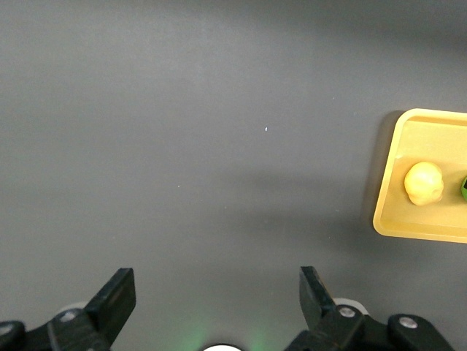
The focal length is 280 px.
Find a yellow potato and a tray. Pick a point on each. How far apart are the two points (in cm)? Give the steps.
Yellow potato: pixel (424, 183), depth ≈ 54.0 cm
Tray: pixel (430, 135), depth ≈ 56.4 cm
Offset across the image ≈ 10.0 cm
Depth offset = 56.4 - 54.0 = 2.4 cm
Distance = √(offset across the image² + depth offset²) = √(10.0² + 2.4²) = 10.3 cm
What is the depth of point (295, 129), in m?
0.57
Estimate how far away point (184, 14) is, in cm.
52.0
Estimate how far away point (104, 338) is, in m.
0.12
